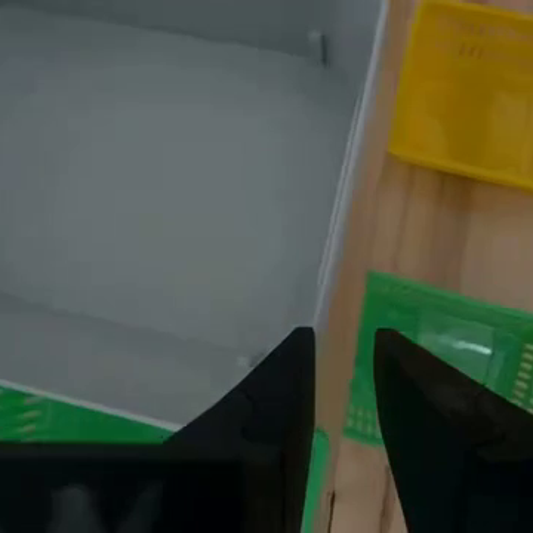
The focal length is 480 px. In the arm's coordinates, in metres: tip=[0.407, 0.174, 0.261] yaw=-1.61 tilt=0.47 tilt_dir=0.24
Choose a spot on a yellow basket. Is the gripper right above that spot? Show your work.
Yellow basket: pixel (517, 91)
Spot straight below the gripper: (369, 330)
Offset right in the image ≈ 0.116 m
Offset up in the image ≈ 0.184 m
Image right, in the arm's axes = (cos(yaw), sin(yaw)) = (cos(-1.61), sin(-1.61)) = (-0.039, -0.999)
Image up, in the arm's axes = (-sin(yaw), cos(yaw)) = (0.999, -0.039)
Move = offset right × image right + offset up × image up = 0.116 × (-0.039, -0.999) + 0.184 × (0.999, -0.039) = (0.179, -0.123) m
Target = tip + move = (0.407, 0.174) + (0.179, -0.123) = (0.586, 0.051) m
Distance to move = √(0.179² + (-0.123)²) = 0.217 m
Lined up (within 0.02 m)? 0.217 ≥ 0.02, so no
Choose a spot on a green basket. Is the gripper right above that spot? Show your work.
Green basket: pixel (504, 345)
Spot straight below the gripper: (369, 330)
Offset right in the image ≈ 0.100 m
Offset up in the image ≈ -0.011 m
Image right, in the arm's axes = (cos(yaw), sin(yaw)) = (cos(-1.61), sin(-1.61)) = (-0.039, -0.999)
Image up, in the arm's axes = (-sin(yaw), cos(yaw)) = (0.999, -0.039)
Move = offset right × image right + offset up × image up = 0.100 × (-0.039, -0.999) + (-0.011) × (0.999, -0.039) = (-0.015, -0.099) m
Target = tip + move = (0.407, 0.174) + (-0.015, -0.099) = (0.392, 0.075) m
Distance to move = √((-0.015)² + (-0.099)²) = 0.100 m
Lined up (within 0.02 m)? 0.100 ≥ 0.02, so no
